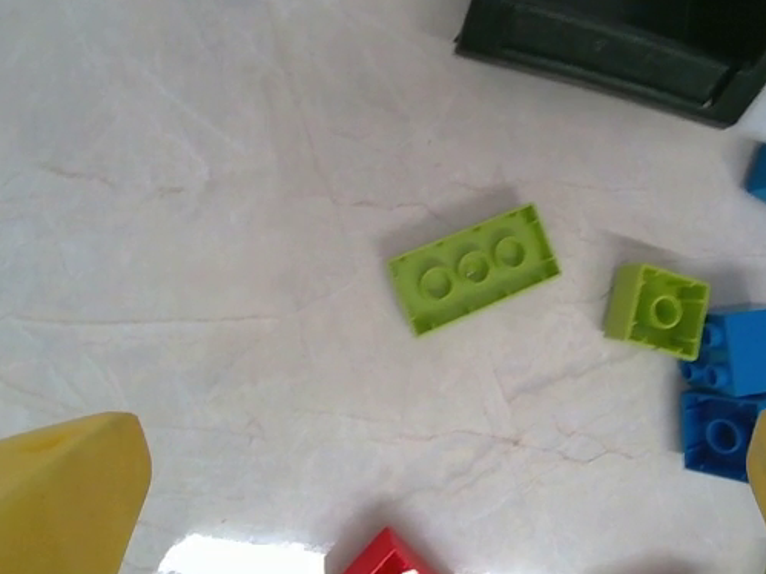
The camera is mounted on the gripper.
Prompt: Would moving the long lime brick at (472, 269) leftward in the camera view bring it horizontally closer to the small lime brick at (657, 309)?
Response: no

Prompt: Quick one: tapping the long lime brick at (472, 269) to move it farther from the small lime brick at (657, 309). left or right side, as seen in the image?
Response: right

